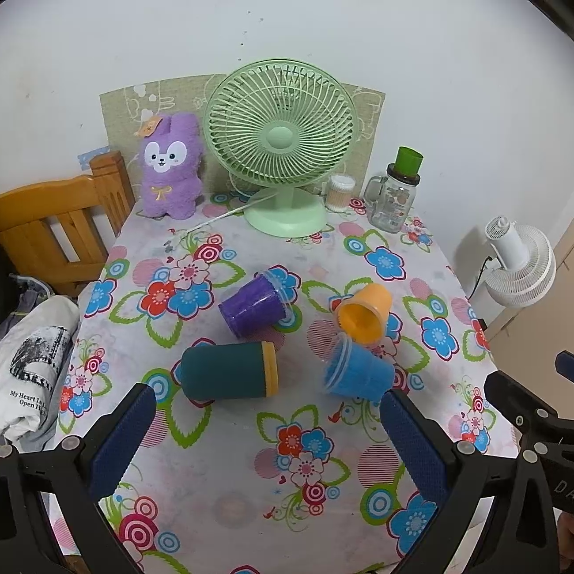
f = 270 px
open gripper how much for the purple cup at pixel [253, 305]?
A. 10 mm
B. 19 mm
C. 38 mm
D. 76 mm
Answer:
D
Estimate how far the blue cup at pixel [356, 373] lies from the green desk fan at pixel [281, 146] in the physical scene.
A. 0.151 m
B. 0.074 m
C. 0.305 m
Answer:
C
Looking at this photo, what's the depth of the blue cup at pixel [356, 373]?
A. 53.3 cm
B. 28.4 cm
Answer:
B
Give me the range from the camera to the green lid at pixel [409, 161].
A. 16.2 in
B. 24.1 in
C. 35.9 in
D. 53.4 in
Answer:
A
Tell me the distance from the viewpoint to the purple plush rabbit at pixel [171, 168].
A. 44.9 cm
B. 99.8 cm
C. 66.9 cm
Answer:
A
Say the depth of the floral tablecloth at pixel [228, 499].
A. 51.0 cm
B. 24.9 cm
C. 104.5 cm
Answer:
B
